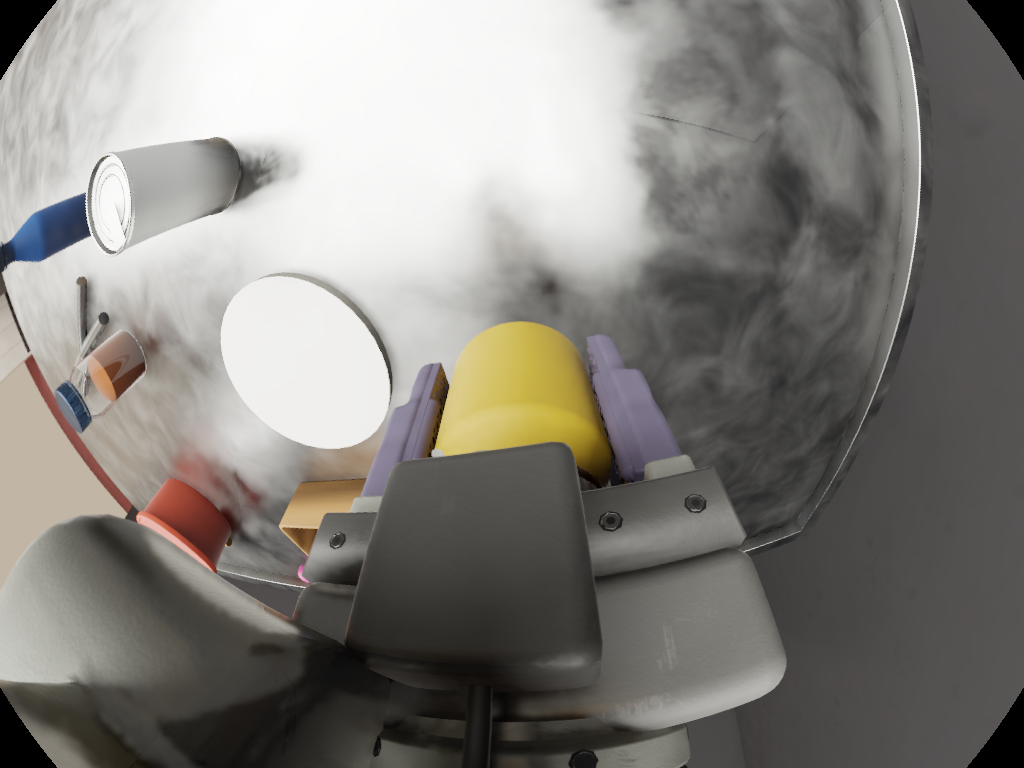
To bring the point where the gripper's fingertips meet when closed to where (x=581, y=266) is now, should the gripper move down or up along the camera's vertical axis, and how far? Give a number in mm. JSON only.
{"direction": "up", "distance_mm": 67}

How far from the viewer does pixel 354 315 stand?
0.21 meters

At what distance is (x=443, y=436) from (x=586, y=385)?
5.3 cm

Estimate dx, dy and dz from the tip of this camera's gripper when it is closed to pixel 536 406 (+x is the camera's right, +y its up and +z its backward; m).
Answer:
(0.004, -0.010, 0.059)

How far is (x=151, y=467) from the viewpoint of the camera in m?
0.35

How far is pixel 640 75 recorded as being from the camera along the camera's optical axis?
0.453 feet

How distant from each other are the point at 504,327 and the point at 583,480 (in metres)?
0.07

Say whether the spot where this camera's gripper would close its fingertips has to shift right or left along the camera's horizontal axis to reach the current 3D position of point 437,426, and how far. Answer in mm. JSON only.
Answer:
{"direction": "left", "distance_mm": 31}

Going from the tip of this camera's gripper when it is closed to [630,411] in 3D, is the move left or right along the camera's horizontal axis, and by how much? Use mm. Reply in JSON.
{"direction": "right", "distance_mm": 32}

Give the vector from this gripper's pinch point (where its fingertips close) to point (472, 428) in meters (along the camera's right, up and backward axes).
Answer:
(-0.014, -0.016, 0.059)

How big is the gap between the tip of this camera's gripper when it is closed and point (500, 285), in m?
0.08

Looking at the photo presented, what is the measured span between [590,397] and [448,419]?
4.8 centimetres

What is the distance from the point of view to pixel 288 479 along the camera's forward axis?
327mm

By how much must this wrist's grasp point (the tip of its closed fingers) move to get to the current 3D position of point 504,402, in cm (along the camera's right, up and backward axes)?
(-0.5, -0.9, 5.7)

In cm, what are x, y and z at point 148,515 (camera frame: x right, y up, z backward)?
(-49.6, -17.9, -28.4)

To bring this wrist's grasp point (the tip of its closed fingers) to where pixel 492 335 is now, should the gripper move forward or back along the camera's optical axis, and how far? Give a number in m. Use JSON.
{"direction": "back", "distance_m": 0.019}

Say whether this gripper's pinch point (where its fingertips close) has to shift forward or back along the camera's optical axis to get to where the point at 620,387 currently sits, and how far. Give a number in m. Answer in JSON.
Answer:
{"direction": "back", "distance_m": 0.045}

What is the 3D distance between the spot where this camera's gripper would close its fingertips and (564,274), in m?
0.09

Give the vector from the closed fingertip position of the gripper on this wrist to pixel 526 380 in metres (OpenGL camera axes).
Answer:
(0.002, -0.003, 0.049)

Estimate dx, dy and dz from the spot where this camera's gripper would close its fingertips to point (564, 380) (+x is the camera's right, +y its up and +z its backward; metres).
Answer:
(0.014, -0.003, 0.044)
